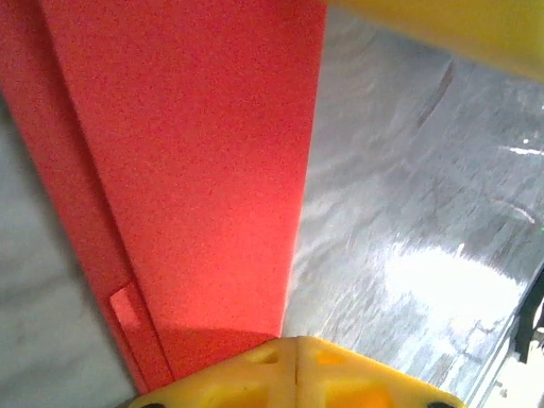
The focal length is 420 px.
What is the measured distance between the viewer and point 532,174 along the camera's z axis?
0.721 feet

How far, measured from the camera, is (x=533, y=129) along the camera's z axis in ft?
0.648

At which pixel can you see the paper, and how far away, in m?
(186, 141), 0.059 m

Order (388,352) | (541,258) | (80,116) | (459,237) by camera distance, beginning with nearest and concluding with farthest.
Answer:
(80,116), (388,352), (459,237), (541,258)

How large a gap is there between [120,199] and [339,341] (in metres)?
0.079

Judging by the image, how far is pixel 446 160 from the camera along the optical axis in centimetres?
13.2

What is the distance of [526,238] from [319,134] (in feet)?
0.731

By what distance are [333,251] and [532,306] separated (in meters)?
0.280

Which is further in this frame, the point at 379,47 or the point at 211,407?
the point at 379,47

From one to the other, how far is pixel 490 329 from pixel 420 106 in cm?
19.1

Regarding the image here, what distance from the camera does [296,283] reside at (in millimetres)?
92

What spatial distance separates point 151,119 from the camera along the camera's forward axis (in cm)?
5.5

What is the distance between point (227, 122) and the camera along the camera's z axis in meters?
0.064

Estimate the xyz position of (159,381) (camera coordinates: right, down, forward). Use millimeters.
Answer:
(-19, 30, 70)

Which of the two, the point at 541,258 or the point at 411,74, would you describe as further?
the point at 541,258

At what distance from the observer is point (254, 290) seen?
0.256 ft

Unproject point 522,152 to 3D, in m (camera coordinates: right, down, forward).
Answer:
(0.119, -0.025, 0.193)

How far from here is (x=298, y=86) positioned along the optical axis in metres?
0.073
